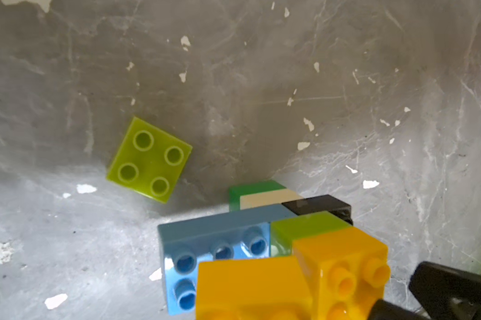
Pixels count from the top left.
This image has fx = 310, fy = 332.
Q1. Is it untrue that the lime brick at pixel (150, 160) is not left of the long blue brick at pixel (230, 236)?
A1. yes

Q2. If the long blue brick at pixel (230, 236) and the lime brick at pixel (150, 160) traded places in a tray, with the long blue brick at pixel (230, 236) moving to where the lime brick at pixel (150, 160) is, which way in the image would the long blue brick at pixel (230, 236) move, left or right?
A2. left

